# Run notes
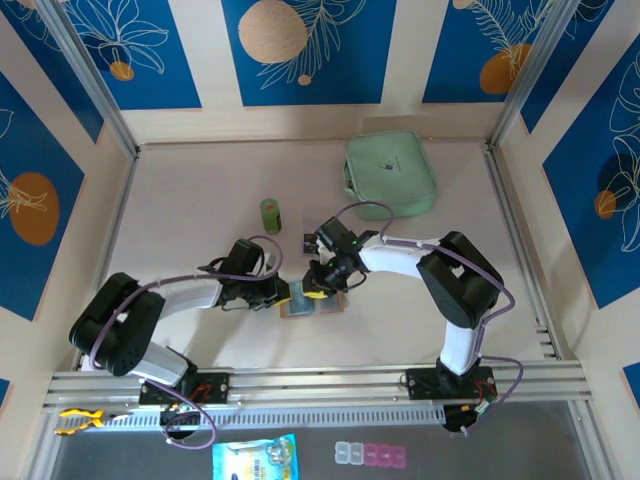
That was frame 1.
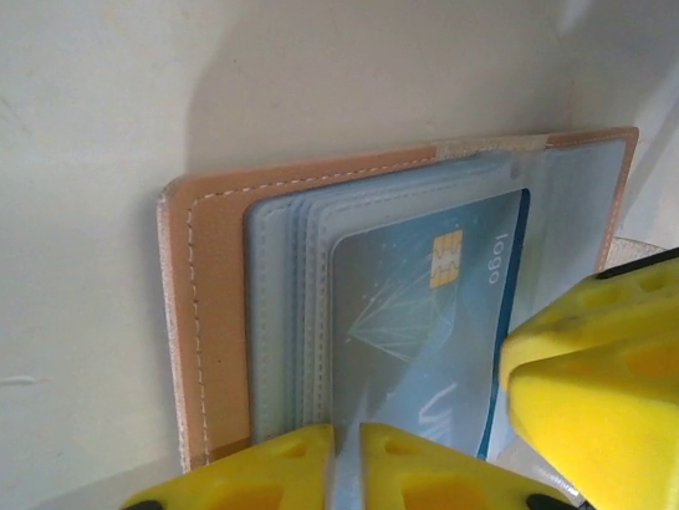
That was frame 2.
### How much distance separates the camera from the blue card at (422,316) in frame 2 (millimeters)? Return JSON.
{"answer_mm": 99}

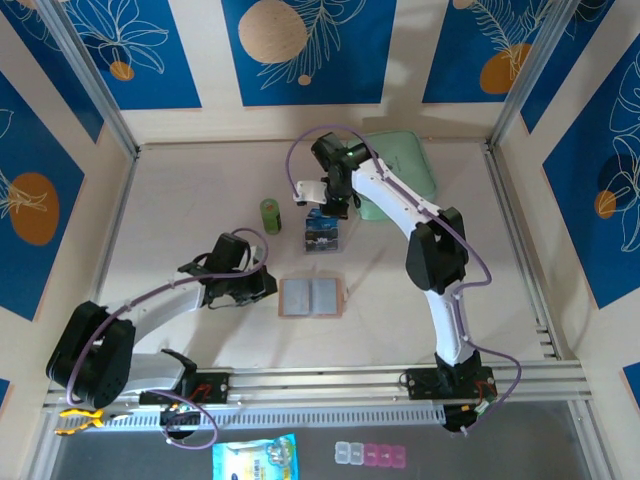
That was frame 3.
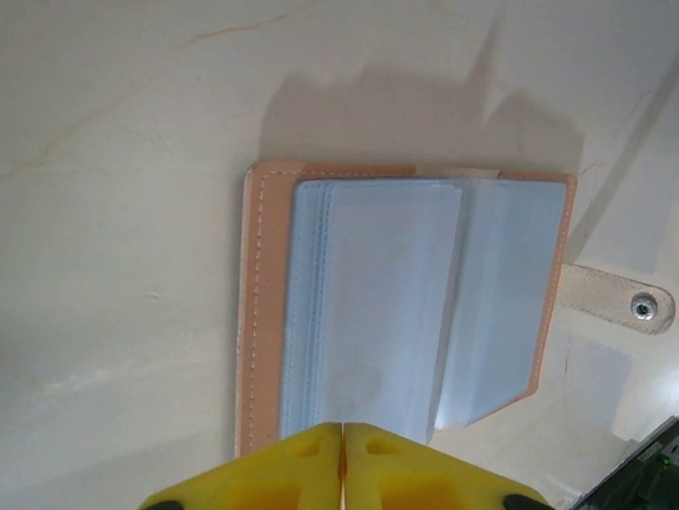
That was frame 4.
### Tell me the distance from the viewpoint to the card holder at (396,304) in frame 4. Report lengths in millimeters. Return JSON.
{"answer_mm": 150}

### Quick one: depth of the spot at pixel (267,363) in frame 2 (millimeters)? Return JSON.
{"answer_mm": 80}

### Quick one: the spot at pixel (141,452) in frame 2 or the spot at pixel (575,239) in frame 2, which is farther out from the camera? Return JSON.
{"answer": "spot at pixel (575,239) in frame 2"}

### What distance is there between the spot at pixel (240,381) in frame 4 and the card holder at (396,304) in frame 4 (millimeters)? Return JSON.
{"answer_mm": 52}

